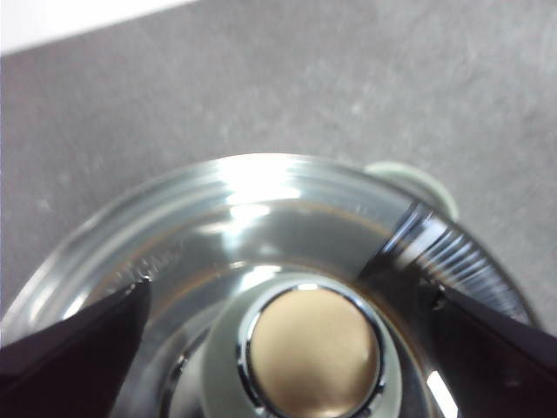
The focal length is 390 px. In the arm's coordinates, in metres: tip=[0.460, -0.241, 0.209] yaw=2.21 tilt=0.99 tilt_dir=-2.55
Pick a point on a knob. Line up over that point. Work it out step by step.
Knob: pixel (312, 348)
Spot straight below the gripper: (284, 289)
Error right in the image ≈ 0.009 m
Error up in the image ≈ -0.020 m
Image right, in the arm's axes = (cos(yaw), sin(yaw)) = (cos(2.21), sin(2.21)) = (-0.597, 0.803)
Image up, in the arm's axes = (-sin(yaw), cos(yaw)) = (-0.803, -0.597)
Move = error right × image right + error up × image up = 0.009 × (-0.597, 0.803) + (-0.020) × (-0.803, -0.597) = (0.011, 0.019) m
Target = tip + move = (0.460, -0.241) + (0.011, 0.019) = (0.471, -0.222) m
Length of the move = √(0.011² + 0.019²) = 0.022 m
Lined up already (within 0.02 m)? 0.022 ≥ 0.02, so no
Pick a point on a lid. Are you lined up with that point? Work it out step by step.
Lid: pixel (261, 200)
Spot straight below the gripper: (284, 289)
Error right in the image ≈ -0.010 m
Error up in the image ≈ 0.079 m
Image right, in the arm's axes = (cos(yaw), sin(yaw)) = (cos(2.21), sin(2.21)) = (-0.597, 0.803)
Image up, in the arm's axes = (-sin(yaw), cos(yaw)) = (-0.803, -0.597)
Move = error right × image right + error up × image up = -0.010 × (-0.597, 0.803) + 0.079 × (-0.803, -0.597) = (-0.057, -0.055) m
Target = tip + move = (0.460, -0.241) + (-0.057, -0.055) = (0.403, -0.296) m
Length of the move = √((-0.057)² + (-0.055)²) = 0.079 m
Lined up (within 0.02 m)? 0.079 ≥ 0.02, so no
